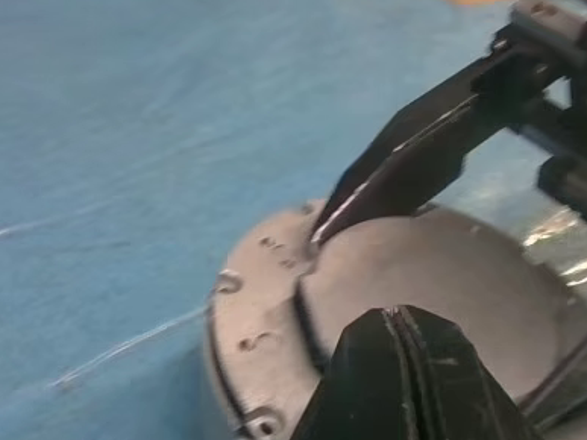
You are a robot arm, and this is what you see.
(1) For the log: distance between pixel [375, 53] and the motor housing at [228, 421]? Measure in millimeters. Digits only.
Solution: 240
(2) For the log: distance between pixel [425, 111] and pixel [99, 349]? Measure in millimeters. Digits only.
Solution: 102
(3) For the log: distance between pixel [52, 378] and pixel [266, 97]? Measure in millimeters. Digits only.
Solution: 154
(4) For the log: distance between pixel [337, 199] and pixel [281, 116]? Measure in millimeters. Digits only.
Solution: 124
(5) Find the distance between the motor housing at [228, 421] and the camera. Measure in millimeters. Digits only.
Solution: 107
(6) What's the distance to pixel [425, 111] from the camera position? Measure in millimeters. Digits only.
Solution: 143
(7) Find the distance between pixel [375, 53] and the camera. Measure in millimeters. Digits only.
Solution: 307
